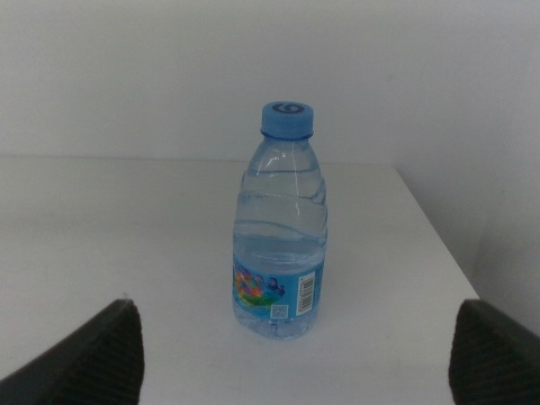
[request] How far are the pincers' tips from the bottle (metres)?
[reply] 0.209 metres.
